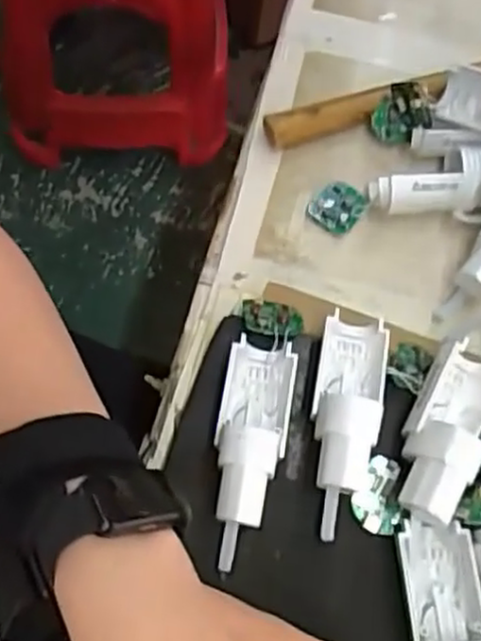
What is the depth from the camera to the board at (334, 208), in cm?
44.0
